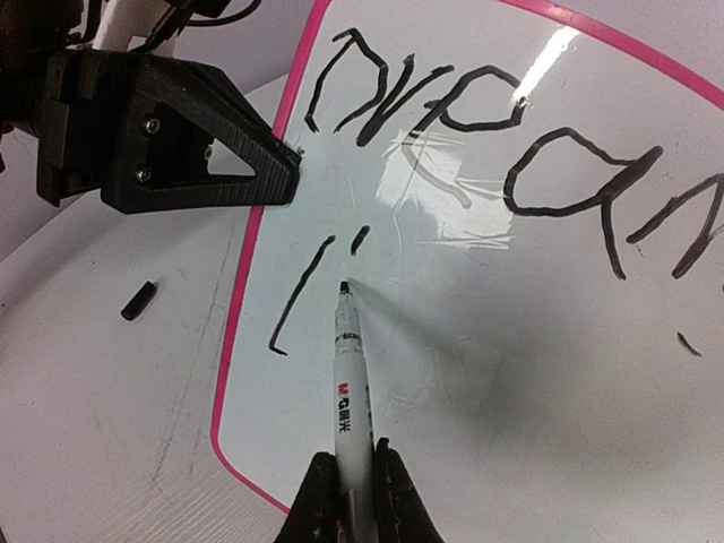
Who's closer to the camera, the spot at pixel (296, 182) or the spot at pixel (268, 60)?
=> spot at pixel (296, 182)
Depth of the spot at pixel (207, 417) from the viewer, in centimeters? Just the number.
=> 27.2
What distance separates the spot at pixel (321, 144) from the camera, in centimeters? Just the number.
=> 13.6
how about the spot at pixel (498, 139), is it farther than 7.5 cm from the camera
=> yes
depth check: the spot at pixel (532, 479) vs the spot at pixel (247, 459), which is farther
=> spot at pixel (247, 459)
